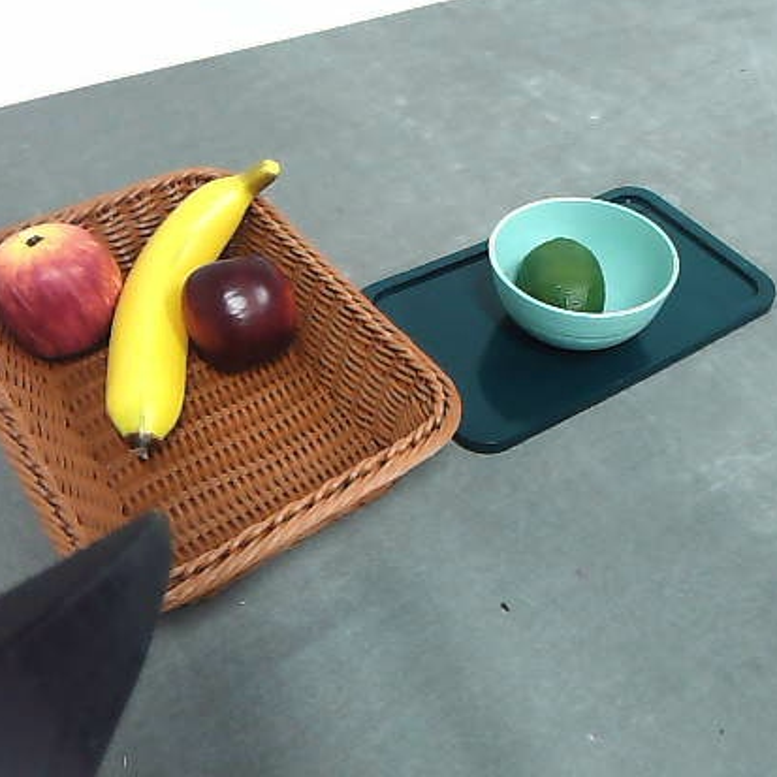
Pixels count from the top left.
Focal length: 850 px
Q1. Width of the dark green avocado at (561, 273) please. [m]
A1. 0.054 m, roughly.

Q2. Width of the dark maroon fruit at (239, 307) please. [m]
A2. 0.062 m, roughly.

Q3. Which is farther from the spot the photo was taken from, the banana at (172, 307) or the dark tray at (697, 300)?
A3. The dark tray, it's more distant.

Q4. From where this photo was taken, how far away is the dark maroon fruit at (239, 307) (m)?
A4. Roughly 0.481 m.

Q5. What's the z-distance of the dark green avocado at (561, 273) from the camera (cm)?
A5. The dark green avocado at (561, 273) sits about 54.3 cm away.

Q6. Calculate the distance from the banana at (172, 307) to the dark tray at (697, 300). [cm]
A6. Best guess: 34.3 cm.

